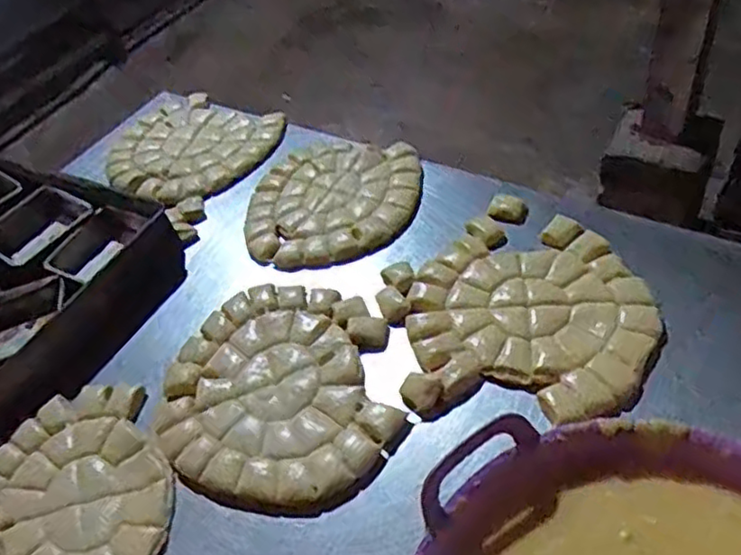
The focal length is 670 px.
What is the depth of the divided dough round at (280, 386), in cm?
65.7
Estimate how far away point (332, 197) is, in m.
0.820
